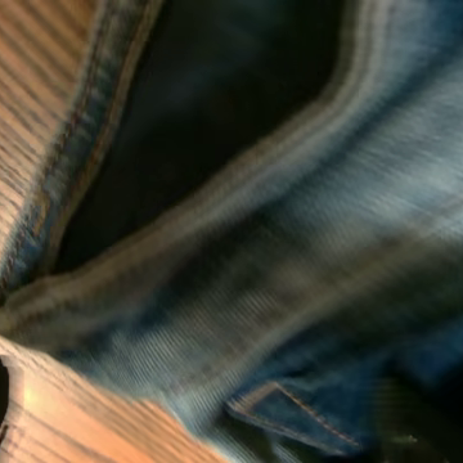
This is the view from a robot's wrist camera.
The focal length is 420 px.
L/R offset from the fingertips to the denim at 313,220	2.6 cm right
the denim at 313,220 vert. offset from the gripper's centerline, wrist cam	3.6 cm up
end effector to the denim at 313,220 axial	0.9 cm
